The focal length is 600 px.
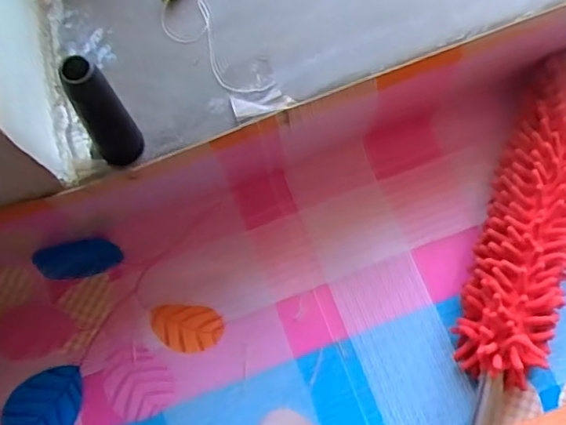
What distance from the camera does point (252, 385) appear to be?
587 mm

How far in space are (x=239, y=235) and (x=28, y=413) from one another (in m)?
0.259

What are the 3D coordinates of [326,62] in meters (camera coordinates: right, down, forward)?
(0.036, -0.126, 0.501)

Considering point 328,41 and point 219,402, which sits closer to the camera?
point 328,41

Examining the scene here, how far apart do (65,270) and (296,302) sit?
0.758ft

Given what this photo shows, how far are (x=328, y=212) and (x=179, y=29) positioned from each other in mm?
237

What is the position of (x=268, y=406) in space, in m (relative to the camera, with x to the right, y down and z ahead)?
(-0.014, 0.189, 0.581)

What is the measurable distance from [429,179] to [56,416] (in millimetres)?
443

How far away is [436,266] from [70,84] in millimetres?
398

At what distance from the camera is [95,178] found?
18.14 inches

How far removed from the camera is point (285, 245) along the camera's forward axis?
0.615 meters

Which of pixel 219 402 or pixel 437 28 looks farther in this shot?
pixel 219 402

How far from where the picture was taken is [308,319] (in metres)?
0.600

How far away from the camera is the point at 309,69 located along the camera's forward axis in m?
0.499

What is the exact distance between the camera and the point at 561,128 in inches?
22.07

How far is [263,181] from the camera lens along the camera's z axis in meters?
0.614

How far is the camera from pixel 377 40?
50.4 cm

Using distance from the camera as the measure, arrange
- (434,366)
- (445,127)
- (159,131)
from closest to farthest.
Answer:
1. (159,131)
2. (434,366)
3. (445,127)

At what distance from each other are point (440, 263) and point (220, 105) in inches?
11.11

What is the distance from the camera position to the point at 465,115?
64.2 centimetres

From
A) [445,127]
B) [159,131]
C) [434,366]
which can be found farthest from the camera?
[445,127]

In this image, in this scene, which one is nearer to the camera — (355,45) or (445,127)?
(355,45)

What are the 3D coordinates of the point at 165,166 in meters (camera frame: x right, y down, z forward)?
(-0.095, -0.037, 0.483)
